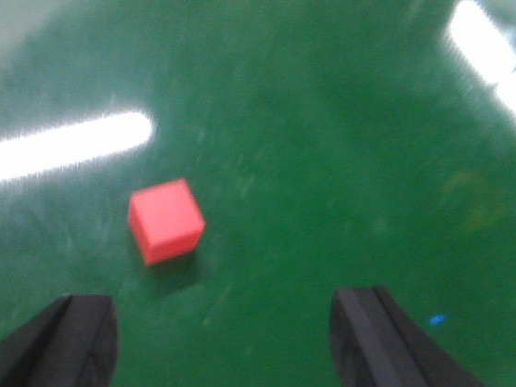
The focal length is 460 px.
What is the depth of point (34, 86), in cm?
33.4
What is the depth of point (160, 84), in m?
0.361
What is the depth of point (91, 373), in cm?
9.2
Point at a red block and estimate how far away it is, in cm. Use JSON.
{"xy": [166, 222], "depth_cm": 27.5}
